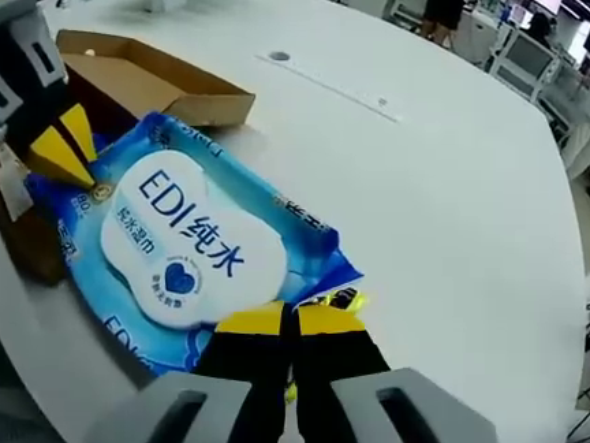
camera depth of point (265, 230) ... 5.4 inches
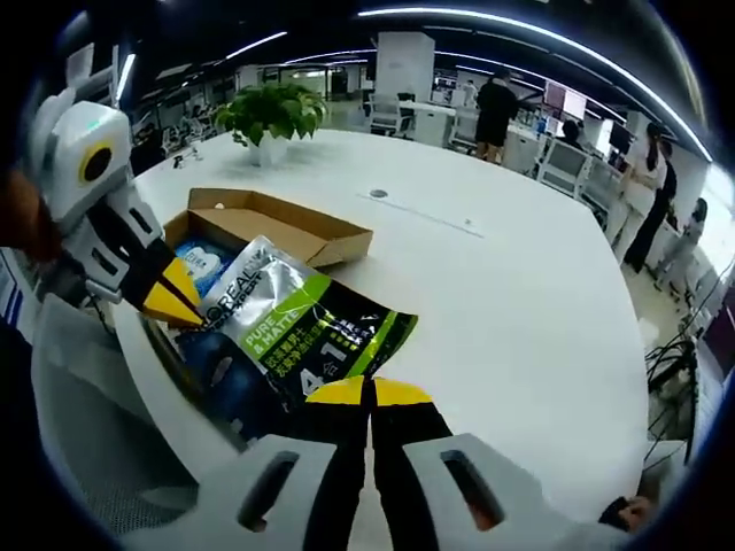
camera depth of point (510, 184) ... 26.8 inches
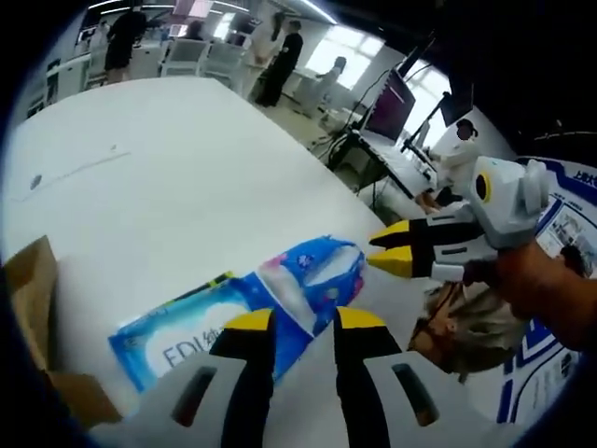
camera depth of point (465, 301) ... 20.2 inches
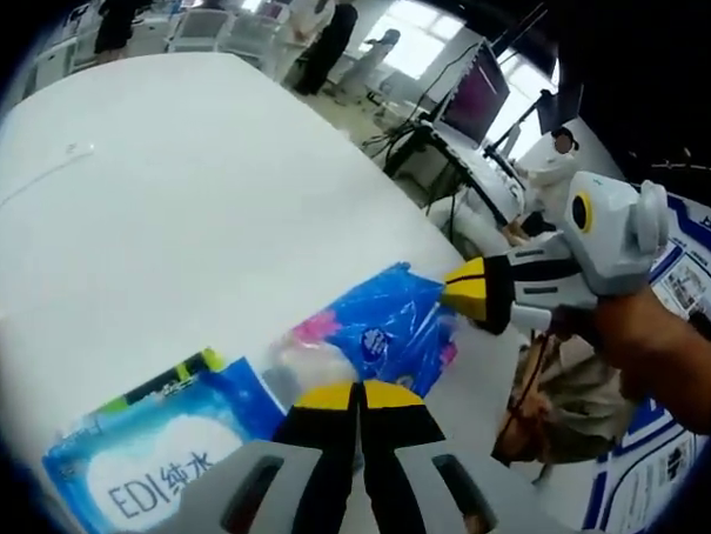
camera depth of point (212, 145) ... 9.9 inches
